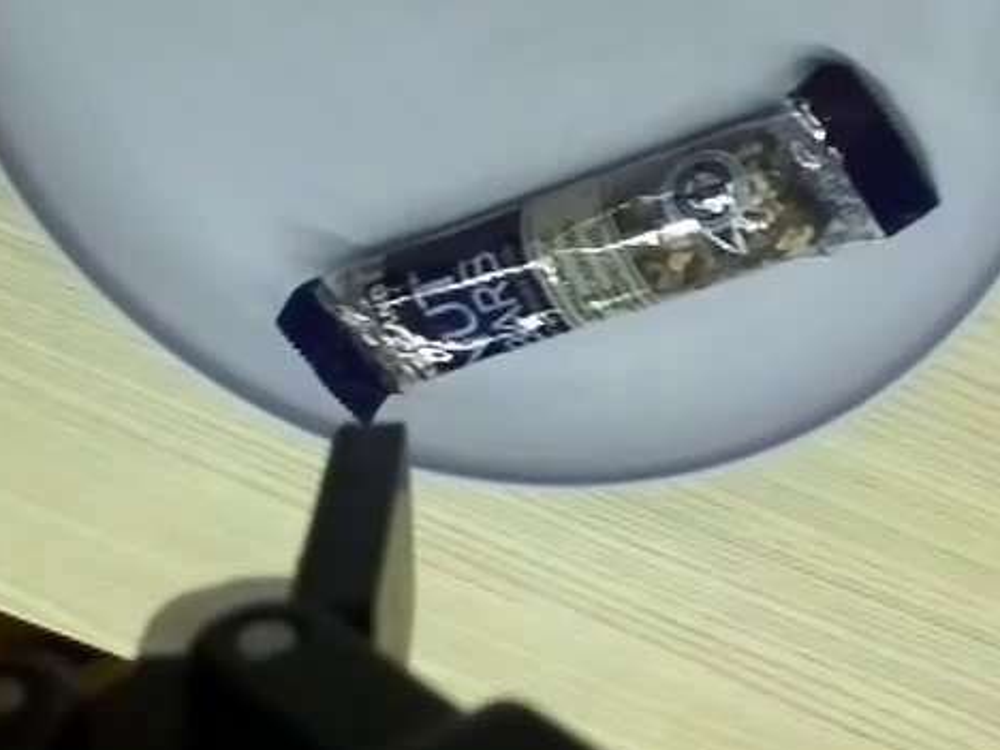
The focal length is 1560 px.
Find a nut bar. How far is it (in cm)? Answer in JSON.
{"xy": [785, 186], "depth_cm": 35.3}
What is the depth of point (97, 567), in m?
0.496
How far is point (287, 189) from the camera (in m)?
0.393
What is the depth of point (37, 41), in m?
0.380
